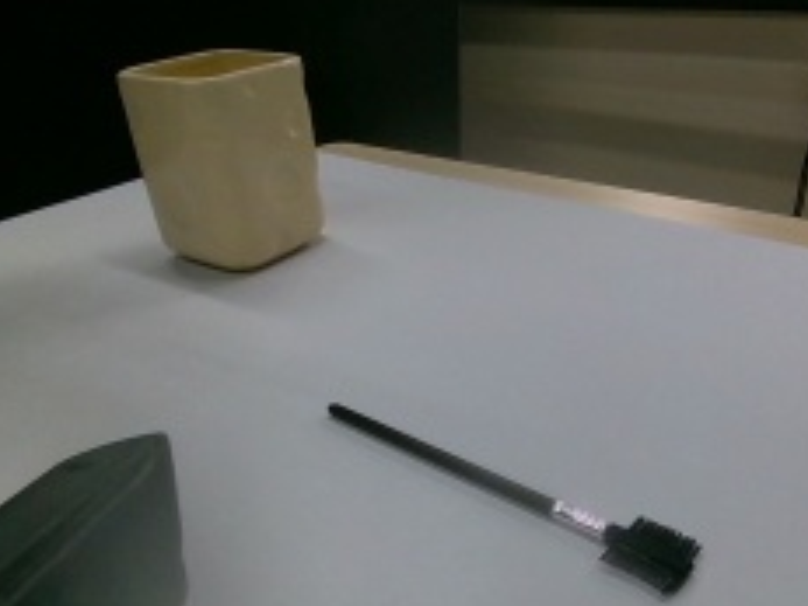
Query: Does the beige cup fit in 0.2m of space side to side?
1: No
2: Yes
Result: 2
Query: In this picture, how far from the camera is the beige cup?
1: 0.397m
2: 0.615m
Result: 1
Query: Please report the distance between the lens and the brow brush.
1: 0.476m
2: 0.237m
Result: 2
